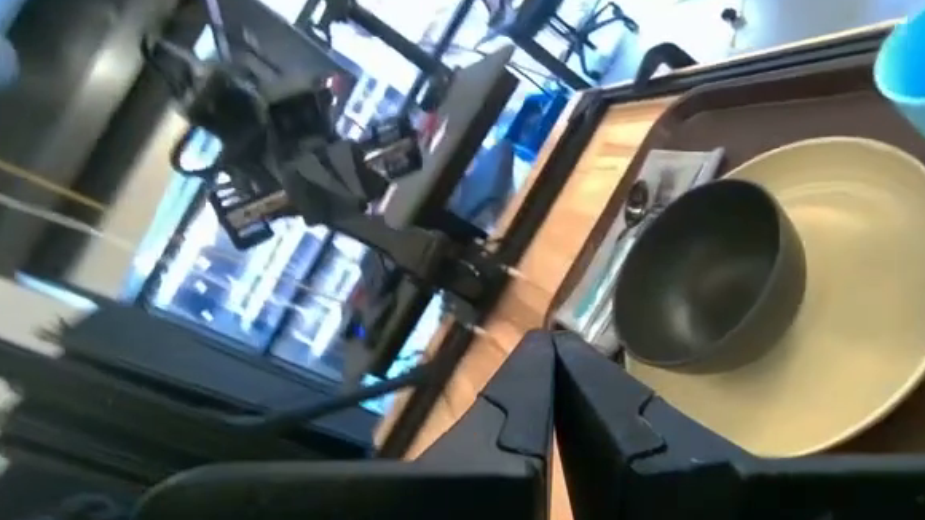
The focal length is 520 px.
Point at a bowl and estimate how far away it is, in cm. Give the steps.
Position in the image: (710, 286)
Edge pixels: (619, 276), (804, 276)
Size in pixels = 804 - 619 = 185 px
True size ≈ 13.9 cm
Distance from the camera = focal length × true size / size in pixels = 520 × 13.9 / 185 = 39.1 cm
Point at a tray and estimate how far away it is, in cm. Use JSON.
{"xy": [748, 115], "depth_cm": 52.5}
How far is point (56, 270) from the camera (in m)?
3.035
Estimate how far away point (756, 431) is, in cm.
33.9
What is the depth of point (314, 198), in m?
0.417
